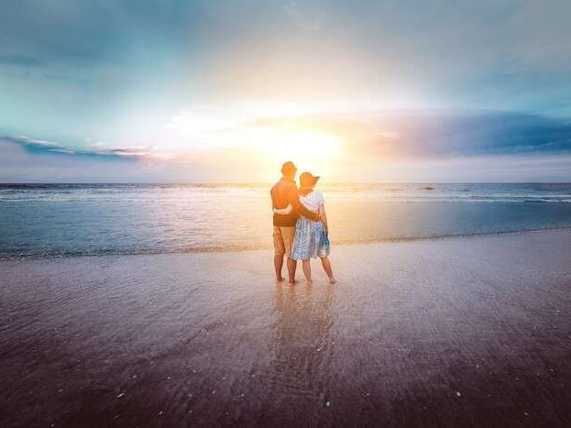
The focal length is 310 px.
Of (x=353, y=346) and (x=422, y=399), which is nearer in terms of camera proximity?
(x=422, y=399)

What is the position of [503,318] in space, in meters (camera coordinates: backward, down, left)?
(-4.28, 1.46, -3.05)

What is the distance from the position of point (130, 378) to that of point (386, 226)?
11395mm

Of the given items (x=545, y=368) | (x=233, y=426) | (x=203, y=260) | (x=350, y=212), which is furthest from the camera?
(x=350, y=212)

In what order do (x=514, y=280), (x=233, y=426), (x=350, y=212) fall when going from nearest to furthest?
(x=233, y=426)
(x=514, y=280)
(x=350, y=212)

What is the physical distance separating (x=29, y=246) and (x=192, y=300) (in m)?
6.78

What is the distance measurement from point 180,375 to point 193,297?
7.00 feet

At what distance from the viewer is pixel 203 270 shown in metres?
6.76

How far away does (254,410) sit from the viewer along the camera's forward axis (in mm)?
2727

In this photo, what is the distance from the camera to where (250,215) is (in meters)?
16.6

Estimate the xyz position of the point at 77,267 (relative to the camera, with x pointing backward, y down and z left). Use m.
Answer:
(-6.99, 1.17, 4.54)

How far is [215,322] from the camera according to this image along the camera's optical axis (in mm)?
4328

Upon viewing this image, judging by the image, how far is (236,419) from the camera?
2.64m

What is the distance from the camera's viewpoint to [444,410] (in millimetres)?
2662

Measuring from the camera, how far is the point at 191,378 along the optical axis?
3.13m

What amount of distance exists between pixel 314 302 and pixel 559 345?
3094mm

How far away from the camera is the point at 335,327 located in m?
4.17

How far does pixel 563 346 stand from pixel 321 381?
2.89m

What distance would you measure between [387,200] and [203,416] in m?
28.9

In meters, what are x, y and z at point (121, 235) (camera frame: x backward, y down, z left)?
(-10.54, 0.74, 5.42)

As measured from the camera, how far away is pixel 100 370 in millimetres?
3251

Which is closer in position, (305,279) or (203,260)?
(305,279)
